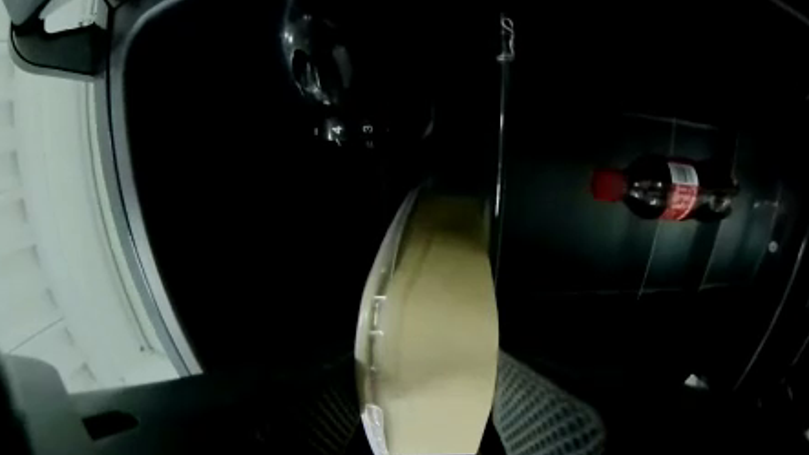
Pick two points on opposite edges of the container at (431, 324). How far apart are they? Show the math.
Actual size ≈ 5.2 cm
Edges: (357, 325), (497, 325)
Size in the image = 497 − 357 = 140 px
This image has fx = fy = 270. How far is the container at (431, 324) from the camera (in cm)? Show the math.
Distance from the camera = focal length × actual size / size in the image = 270 × 5.2 / 140 = 10.0 cm
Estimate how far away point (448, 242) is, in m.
0.12
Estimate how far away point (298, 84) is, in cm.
10.4
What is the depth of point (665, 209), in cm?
19.7
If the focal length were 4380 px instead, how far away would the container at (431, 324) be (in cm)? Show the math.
Distance from the camera = focal length × actual size / size in the image = 4380 × 5.2 / 140 = 162.7 cm
